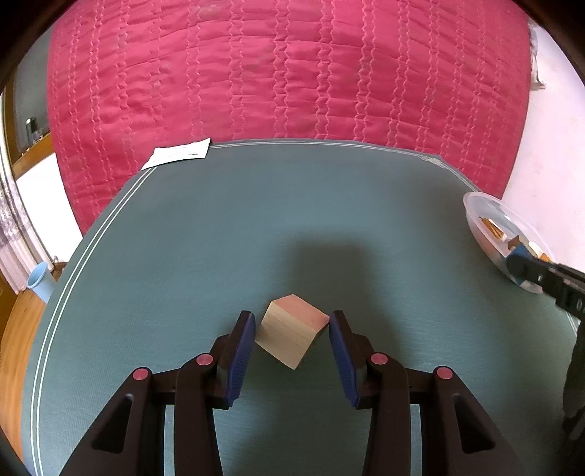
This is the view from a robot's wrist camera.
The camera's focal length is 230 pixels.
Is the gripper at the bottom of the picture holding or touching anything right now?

It has a small pale wooden-looking block between its two blue fingertips.

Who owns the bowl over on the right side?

I can't tell from the photo who owns the bowl.

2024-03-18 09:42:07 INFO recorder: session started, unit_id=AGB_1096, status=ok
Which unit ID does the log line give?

The log line gives the unit ID as AGB_1096.

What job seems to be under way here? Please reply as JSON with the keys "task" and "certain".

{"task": "picking up or moving a small block on the table", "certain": false}

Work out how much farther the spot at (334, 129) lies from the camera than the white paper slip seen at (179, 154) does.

It's 8.4 centimeters deeper.

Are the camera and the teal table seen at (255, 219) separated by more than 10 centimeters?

Yes.

